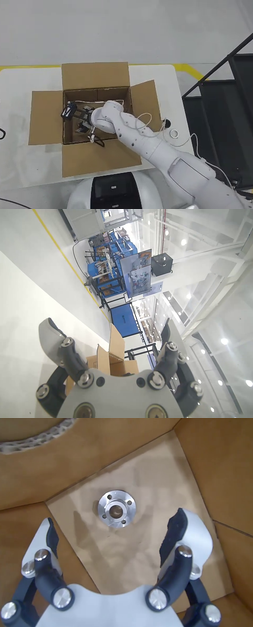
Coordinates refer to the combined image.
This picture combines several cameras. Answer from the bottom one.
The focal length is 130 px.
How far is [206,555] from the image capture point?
0.271ft

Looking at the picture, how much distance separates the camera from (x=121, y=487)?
0.180 meters

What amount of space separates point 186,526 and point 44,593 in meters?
0.093

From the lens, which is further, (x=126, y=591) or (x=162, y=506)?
(x=126, y=591)

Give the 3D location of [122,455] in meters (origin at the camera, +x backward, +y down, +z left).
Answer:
(-0.158, -0.089, 0.007)

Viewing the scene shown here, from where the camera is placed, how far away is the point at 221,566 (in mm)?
220

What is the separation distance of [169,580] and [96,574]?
0.183 m

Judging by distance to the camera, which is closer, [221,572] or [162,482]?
[162,482]

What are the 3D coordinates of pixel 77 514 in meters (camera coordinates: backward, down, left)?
(-0.192, -0.012, 0.079)

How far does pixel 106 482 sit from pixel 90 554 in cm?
12.2

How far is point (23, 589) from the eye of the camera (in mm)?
70

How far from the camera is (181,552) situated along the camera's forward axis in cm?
7.7

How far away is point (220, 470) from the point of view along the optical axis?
0.134 metres

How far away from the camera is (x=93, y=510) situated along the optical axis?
0.190m

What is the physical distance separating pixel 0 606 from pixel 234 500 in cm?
23.9

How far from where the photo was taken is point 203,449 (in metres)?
0.138

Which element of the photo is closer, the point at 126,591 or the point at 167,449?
the point at 167,449
